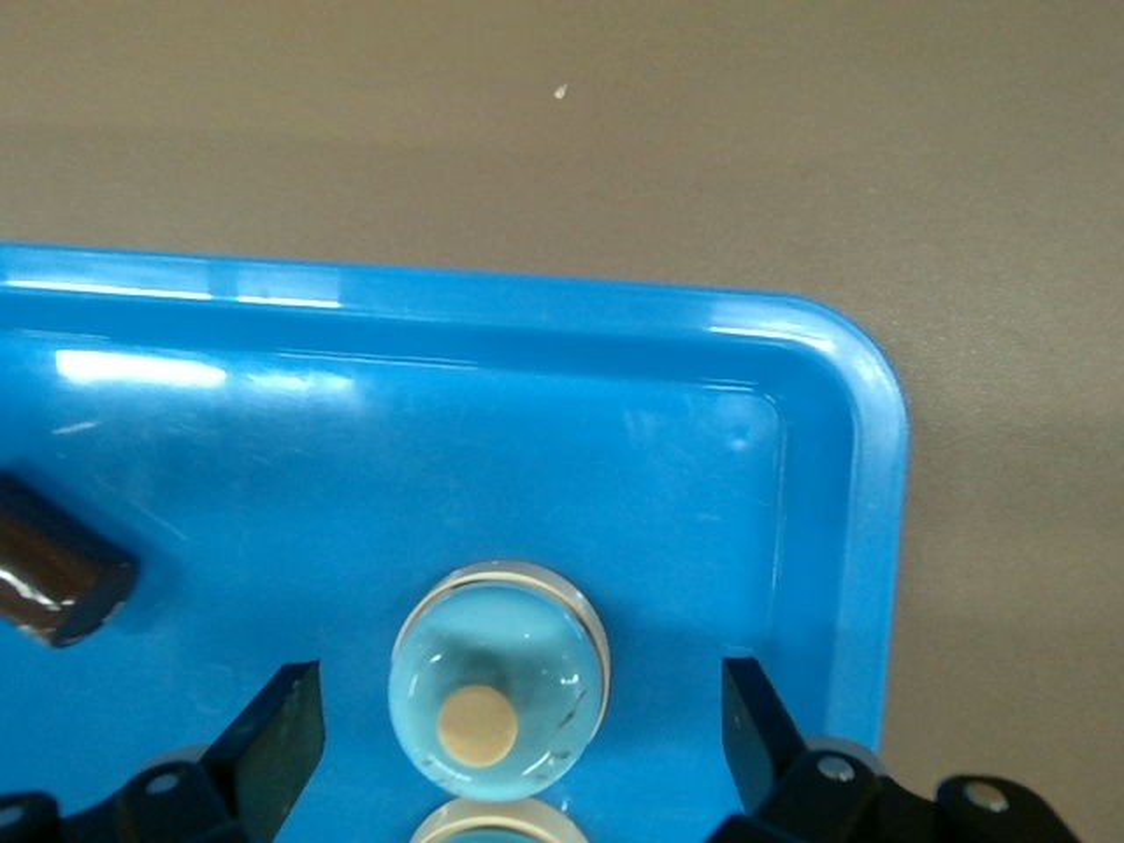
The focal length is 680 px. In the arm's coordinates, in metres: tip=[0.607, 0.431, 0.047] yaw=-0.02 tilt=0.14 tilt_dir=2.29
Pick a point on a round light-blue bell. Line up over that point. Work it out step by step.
Round light-blue bell: at (503, 684)
Spot straight below the gripper: (527, 655)
Error right in the image ≈ -0.006 m
Error up in the image ≈ -0.006 m
Image right, in the arm's axes = (cos(yaw), sin(yaw)) = (cos(-0.02), sin(-0.02)) = (1.000, -0.020)
Image up, in the arm's axes = (-sin(yaw), cos(yaw)) = (0.020, 1.000)
Move = error right × image right + error up × image up = -0.006 × (1.000, -0.020) + (-0.006) × (0.020, 1.000) = (-0.006, -0.006) m
New position = tip + move = (0.607, 0.431) + (-0.006, -0.006) = (0.601, 0.425) m
Length of the move = √((-0.006)² + (-0.006)²) = 0.008 m
Lined up to begin with (within 0.02 m)? 0.008 < 0.02, so yes
